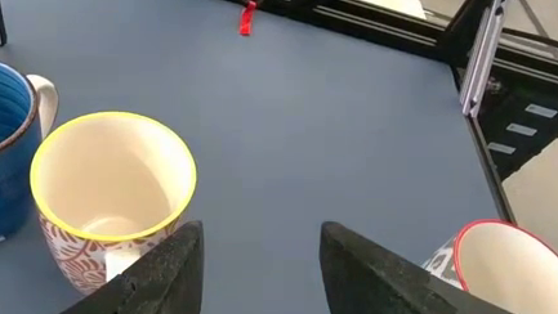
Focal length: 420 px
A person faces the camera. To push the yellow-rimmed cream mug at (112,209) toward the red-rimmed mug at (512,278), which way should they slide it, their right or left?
Left.

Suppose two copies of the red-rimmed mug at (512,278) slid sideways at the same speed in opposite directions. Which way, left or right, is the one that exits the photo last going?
Left.

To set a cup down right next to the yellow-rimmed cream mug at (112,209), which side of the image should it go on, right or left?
Left.

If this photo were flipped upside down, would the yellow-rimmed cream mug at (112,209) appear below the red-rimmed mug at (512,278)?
Yes.

